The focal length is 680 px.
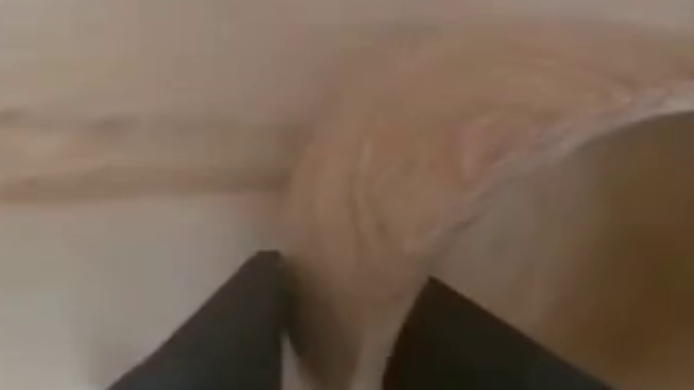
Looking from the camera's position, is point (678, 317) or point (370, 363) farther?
point (678, 317)

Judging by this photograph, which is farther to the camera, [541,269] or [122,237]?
[541,269]

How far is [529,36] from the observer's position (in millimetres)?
153

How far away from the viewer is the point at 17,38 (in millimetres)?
122

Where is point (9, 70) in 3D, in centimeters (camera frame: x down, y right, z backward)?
(-2.4, -6.5, -12.3)

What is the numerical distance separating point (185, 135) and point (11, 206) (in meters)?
0.038

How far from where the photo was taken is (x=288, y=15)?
13.8 centimetres

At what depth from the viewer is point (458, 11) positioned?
0.490 ft

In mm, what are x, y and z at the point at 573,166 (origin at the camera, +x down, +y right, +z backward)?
(-6, 49, -156)

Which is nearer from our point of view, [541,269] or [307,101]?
[307,101]

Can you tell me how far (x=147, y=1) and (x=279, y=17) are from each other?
2.7 cm

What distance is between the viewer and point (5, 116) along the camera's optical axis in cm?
12.6

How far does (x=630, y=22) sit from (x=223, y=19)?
0.312 ft

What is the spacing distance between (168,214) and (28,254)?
0.100 feet

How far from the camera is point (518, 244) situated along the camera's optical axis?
16.3cm

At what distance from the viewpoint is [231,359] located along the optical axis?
0.067 meters

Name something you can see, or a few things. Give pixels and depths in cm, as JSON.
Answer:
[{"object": "tan wooden cup", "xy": [588, 290], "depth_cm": 16.2}]

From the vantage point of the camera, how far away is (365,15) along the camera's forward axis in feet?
0.469
